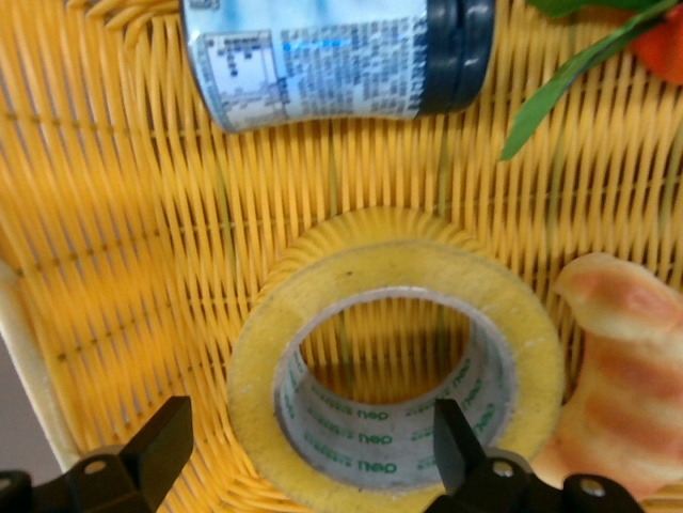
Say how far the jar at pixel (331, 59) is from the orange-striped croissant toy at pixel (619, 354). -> 146 mm.
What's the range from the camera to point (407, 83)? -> 110 mm.
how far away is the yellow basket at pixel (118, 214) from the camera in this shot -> 155 mm.
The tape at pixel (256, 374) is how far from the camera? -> 129 mm.
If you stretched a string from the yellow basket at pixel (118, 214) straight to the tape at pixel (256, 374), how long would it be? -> 82 mm.
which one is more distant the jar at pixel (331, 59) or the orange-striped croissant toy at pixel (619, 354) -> The orange-striped croissant toy.
